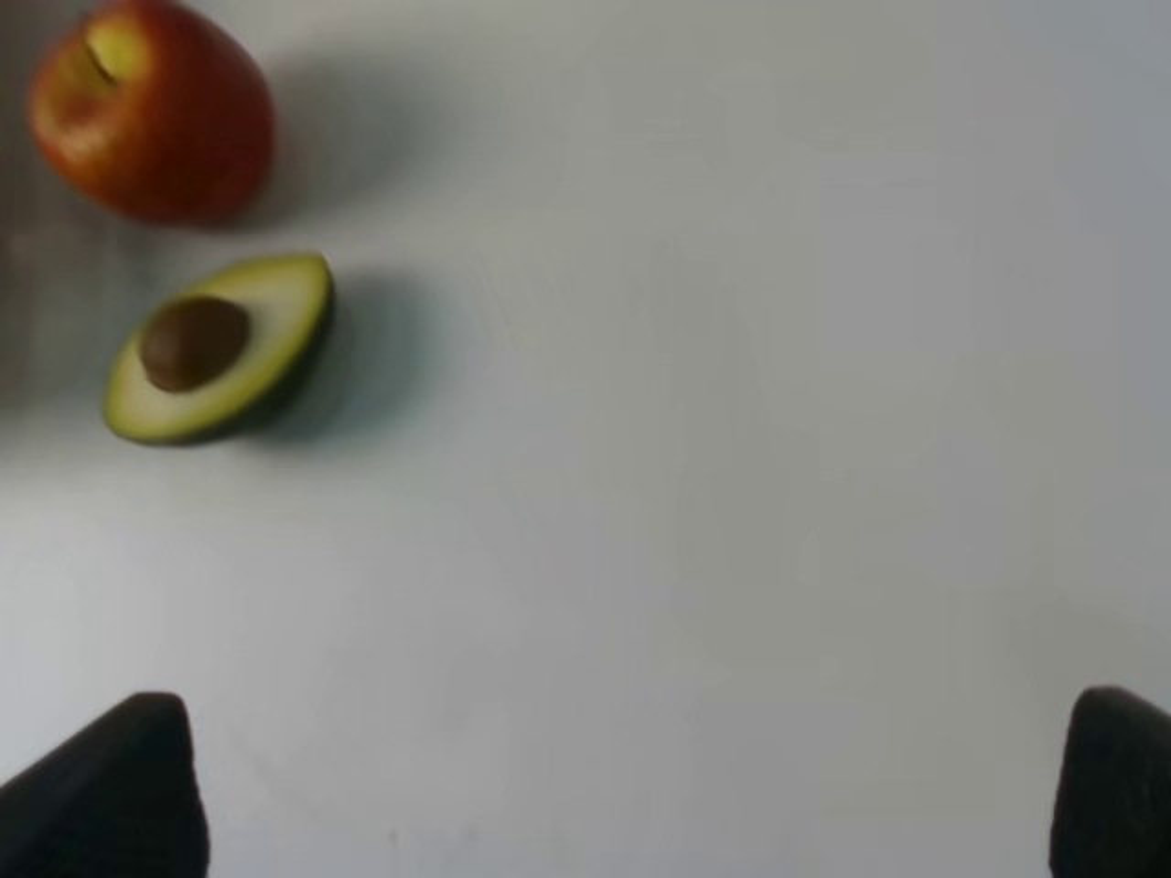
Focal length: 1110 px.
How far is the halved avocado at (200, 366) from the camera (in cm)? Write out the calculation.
True size: about 9.3 cm
Opposite edges: (106, 417), (332, 296)
Size in pixels = sqrt((332 - 106)^2 + (417 - 296)^2) = 256 px
Depth = focal length * true size / size in pixels = 1110 * 9.3 / 256 = 40.3 cm
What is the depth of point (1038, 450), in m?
0.35
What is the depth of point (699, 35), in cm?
40.7
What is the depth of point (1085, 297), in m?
0.35
